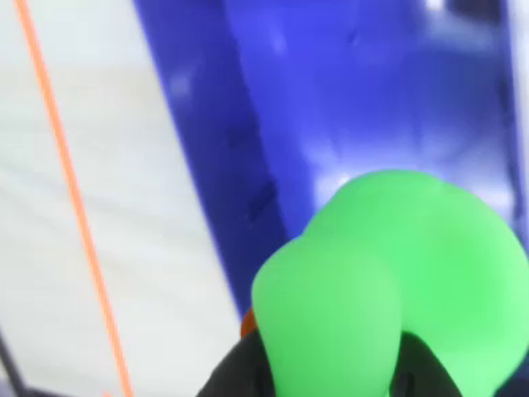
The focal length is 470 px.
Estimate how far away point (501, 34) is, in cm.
16.4
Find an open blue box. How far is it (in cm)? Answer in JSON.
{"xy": [310, 38], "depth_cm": 19.0}
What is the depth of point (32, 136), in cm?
27.7
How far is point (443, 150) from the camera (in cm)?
18.6
